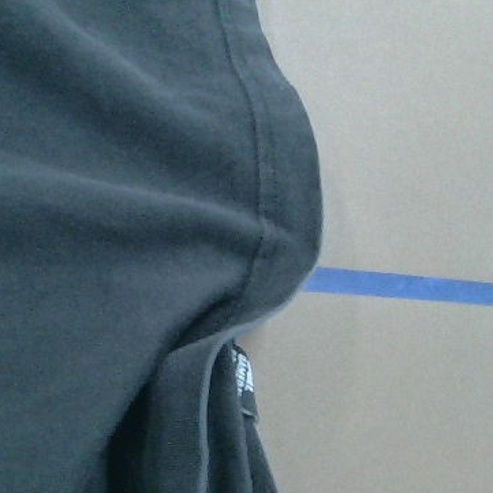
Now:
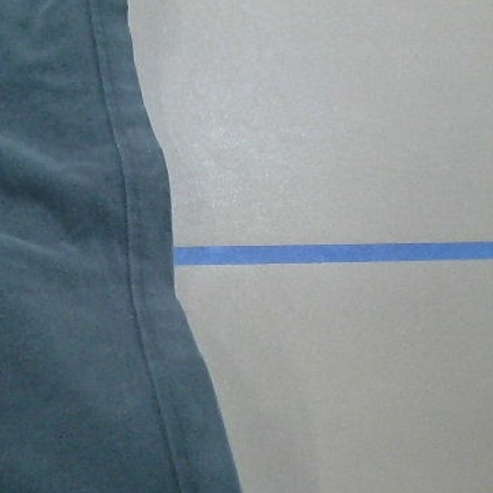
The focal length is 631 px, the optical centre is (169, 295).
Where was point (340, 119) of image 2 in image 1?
out of view
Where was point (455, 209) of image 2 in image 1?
out of view
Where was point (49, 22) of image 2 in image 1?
out of view
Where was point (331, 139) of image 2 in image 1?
out of view
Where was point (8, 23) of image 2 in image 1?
out of view
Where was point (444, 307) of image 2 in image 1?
out of view
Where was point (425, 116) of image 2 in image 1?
out of view
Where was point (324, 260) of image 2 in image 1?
out of view
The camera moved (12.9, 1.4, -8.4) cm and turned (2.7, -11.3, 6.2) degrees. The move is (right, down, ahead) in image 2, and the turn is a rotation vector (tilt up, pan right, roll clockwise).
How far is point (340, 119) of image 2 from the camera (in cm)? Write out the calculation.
Match in image 1: out of view, so can't triangulate
Estimated depth ≈ 35.1 cm
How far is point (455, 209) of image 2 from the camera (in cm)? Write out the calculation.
Match in image 1: out of view, so can't triangulate
Estimated depth ≈ 33.7 cm
